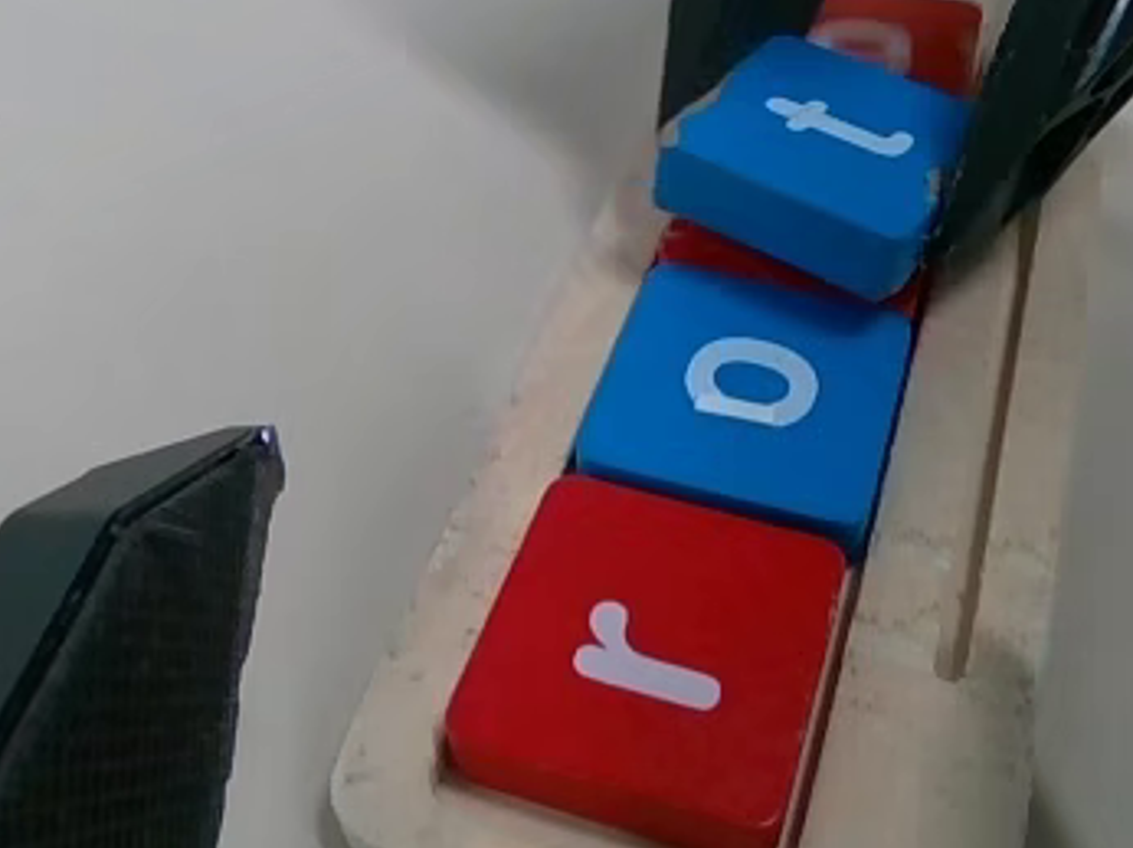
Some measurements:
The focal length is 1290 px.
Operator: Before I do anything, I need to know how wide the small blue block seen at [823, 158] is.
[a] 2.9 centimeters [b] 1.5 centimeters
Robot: [a]
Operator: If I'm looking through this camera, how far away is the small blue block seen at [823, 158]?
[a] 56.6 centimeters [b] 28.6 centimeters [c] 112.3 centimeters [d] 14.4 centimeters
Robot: [d]
